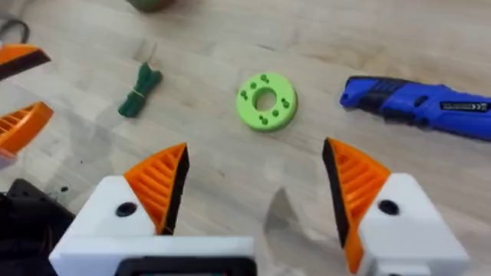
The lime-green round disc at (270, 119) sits 398 millimetres from the camera.
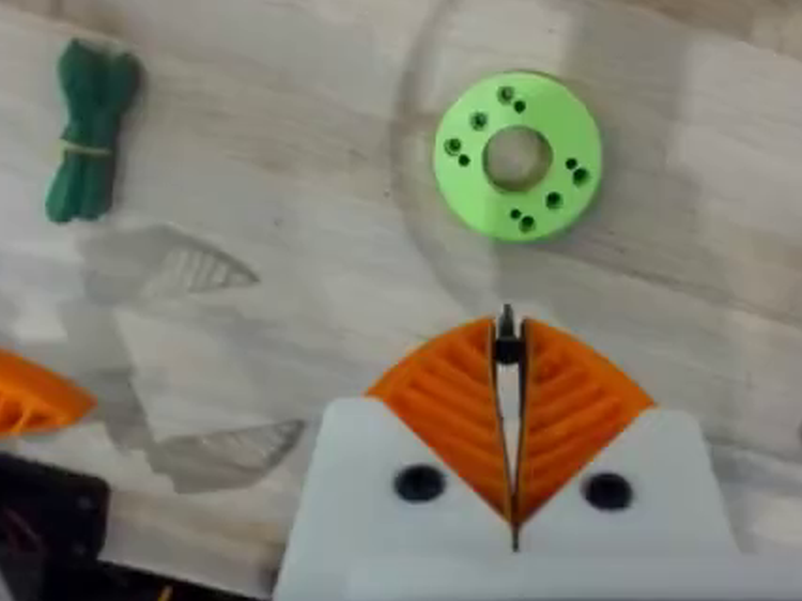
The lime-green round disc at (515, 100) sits 351 millimetres from the camera.
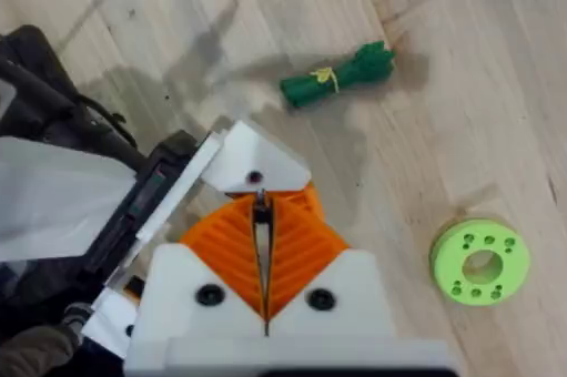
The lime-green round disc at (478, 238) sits 391 millimetres from the camera.
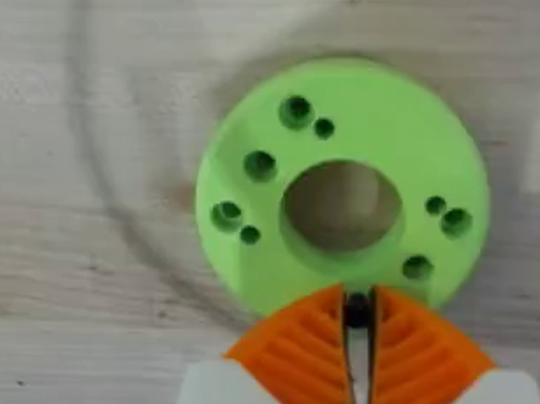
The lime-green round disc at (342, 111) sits 197 millimetres from the camera.
